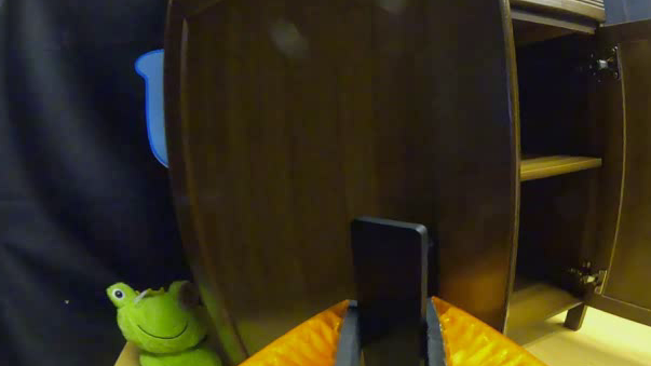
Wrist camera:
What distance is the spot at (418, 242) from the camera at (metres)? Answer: Looks like 0.110 m.
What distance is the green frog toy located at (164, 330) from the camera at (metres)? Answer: Looks like 0.417 m.
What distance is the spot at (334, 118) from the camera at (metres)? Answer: Looks like 0.163 m.
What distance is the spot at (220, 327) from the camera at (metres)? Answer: Looks like 0.336 m.
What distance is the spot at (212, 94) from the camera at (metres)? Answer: Looks like 0.242 m.
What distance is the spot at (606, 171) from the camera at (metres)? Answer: Looks like 0.382 m.
